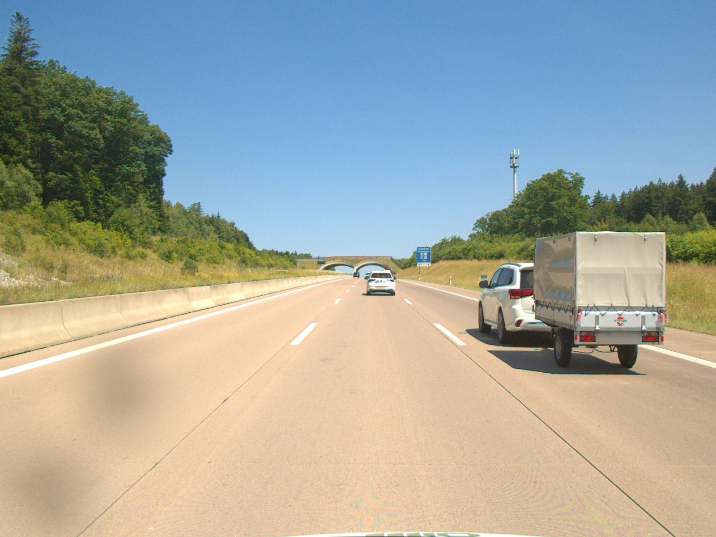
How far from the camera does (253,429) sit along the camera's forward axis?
22.6 feet

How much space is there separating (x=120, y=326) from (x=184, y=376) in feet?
27.9

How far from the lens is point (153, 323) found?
19955 millimetres

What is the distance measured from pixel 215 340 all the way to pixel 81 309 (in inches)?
126

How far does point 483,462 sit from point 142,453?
280cm

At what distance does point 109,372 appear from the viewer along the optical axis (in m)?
10.6

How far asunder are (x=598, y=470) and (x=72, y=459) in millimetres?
4123

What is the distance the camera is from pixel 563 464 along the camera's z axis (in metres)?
5.63

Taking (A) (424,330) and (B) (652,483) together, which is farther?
(A) (424,330)

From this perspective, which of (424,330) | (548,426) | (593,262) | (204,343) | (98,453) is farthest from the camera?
(424,330)

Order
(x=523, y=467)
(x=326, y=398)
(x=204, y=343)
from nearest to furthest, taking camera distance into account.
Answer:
(x=523, y=467) < (x=326, y=398) < (x=204, y=343)

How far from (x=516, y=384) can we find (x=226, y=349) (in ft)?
20.1

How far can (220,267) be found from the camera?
1450 inches

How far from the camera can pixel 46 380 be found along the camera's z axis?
9.90 metres

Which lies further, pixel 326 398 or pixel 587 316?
pixel 587 316

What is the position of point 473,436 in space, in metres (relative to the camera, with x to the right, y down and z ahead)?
(1.06, 1.48, 6.63)

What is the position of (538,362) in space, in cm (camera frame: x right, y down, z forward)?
(301, 149, 1195)

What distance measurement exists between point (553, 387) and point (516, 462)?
3902 mm

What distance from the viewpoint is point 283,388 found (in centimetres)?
921

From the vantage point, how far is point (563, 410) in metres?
7.76

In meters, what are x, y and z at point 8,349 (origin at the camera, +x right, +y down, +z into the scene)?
(-5.93, 1.31, 12.50)

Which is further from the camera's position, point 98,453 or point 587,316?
point 587,316

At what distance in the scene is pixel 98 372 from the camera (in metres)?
10.6
